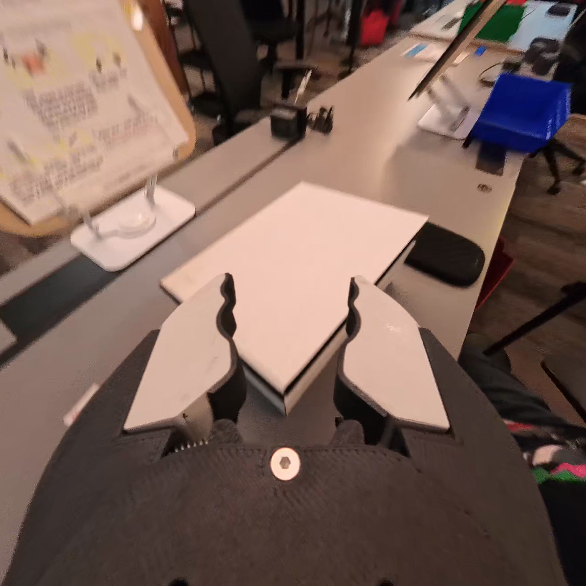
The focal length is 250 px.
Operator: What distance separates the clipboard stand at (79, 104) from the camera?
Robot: 34.5cm
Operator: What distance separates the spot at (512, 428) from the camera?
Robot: 38.1cm
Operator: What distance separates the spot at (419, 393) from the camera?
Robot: 6.8cm
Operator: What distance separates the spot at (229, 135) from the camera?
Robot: 118.4cm
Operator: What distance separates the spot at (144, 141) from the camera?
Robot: 41.2cm
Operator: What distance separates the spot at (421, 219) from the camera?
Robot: 33.8cm
